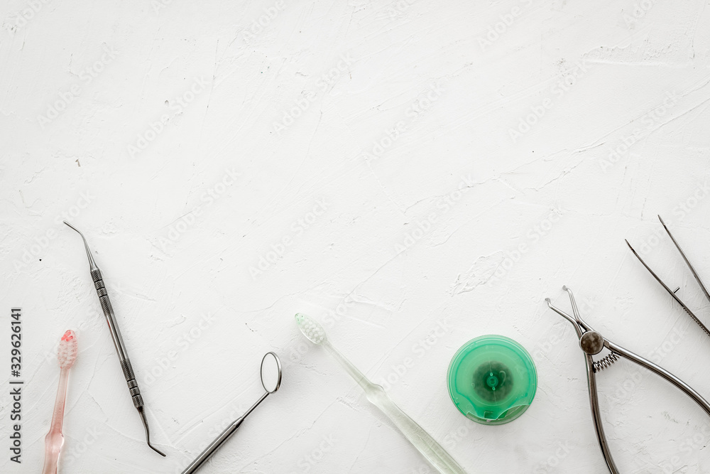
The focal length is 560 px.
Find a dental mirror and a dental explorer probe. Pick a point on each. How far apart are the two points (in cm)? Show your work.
Dental mirror: at (270, 372), depth ≈ 36.8 cm
Dental explorer probe: at (117, 340), depth ≈ 36.6 cm
Gap across the image ≈ 10.2 cm
Depth gap = 36.8 - 36.6 = 0.2 cm
Distance = √(gap across the image² + depth gap²) = √(10.2² + 0.2²) = 10.2 cm
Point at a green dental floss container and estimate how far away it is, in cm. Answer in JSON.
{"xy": [492, 379], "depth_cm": 34.7}
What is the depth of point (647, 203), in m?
0.366
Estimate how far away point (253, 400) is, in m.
0.369
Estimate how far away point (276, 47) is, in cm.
37.7
